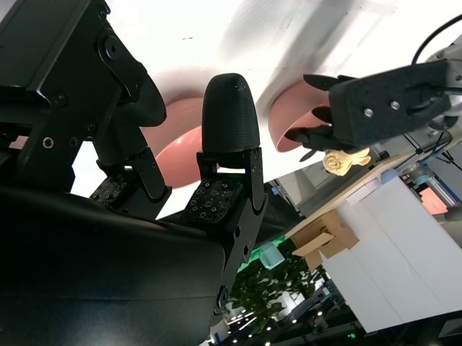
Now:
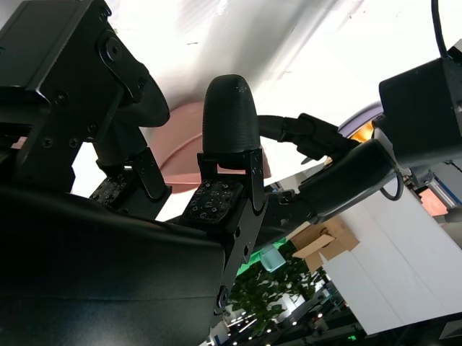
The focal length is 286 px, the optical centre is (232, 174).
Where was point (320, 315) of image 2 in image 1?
[319, 313]
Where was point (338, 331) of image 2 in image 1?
[337, 329]
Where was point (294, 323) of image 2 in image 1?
[294, 321]
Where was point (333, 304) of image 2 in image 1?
[333, 302]
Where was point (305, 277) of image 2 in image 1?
[305, 275]
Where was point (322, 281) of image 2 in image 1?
[322, 279]
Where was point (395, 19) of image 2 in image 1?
[393, 16]
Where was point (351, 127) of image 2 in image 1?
hidden
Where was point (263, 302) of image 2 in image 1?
[262, 300]
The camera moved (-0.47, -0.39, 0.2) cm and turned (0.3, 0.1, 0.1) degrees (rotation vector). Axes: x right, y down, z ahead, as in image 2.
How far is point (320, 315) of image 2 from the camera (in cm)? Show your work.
In image 1: (319, 313)
Lens distortion: small
Without the rotation = (319, 313) rotated by (-0.3, -0.1, -0.1) degrees = (319, 315)
Shift in x = 319 - 320 = -1 px, too small to triangulate
Depth by eye ~ 434.7 cm
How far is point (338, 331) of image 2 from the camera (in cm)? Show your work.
In image 1: (337, 329)
Lens distortion: small
Without the rotation = (337, 329) rotated by (-0.3, -0.1, -0.1) degrees = (337, 331)
Shift in x = 337 - 338 = -1 px, too small to triangulate
Depth by eye ~ 422.7 cm
